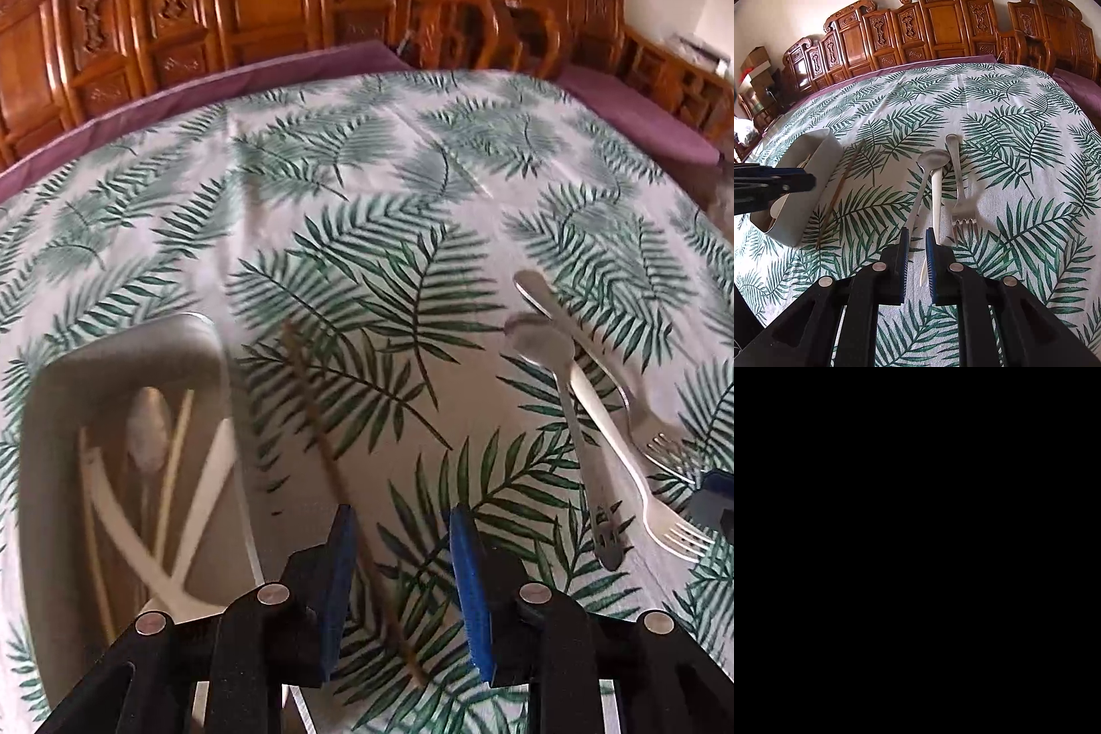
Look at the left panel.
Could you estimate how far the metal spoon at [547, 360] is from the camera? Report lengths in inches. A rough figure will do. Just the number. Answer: 9
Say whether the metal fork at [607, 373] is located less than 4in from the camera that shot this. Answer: No
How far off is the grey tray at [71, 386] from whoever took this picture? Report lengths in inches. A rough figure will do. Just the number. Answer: 7
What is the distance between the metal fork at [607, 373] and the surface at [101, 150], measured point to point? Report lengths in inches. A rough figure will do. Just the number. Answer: 24
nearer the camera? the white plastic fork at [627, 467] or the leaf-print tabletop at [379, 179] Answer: white plastic fork
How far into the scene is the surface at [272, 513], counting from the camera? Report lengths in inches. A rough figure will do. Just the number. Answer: 7
